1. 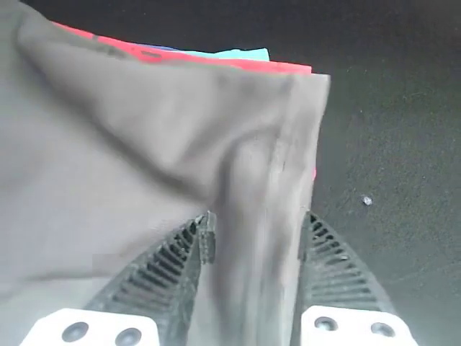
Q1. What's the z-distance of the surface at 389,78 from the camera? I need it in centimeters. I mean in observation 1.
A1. 30.3

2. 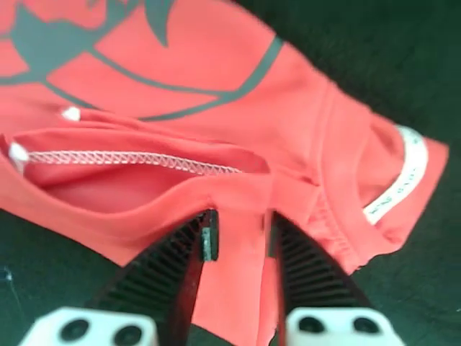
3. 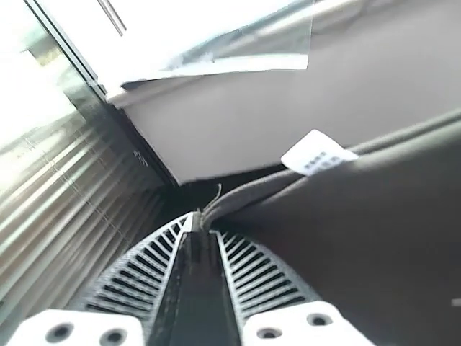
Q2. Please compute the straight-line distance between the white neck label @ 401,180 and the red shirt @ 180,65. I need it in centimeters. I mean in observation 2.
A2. 10.0

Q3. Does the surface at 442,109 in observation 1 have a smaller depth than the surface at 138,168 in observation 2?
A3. Nope.

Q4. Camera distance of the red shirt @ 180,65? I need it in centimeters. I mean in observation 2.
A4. 12.9

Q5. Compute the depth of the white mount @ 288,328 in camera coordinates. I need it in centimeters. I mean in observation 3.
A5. 7.3

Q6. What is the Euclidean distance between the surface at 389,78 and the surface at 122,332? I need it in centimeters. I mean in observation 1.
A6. 31.2

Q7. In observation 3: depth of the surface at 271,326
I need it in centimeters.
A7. 7.3

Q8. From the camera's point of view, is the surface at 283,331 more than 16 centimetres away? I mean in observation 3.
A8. Nope.

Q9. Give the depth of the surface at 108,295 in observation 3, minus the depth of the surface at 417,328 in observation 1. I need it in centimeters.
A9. -17.1

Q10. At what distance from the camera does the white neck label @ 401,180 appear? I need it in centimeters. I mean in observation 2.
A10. 13.2

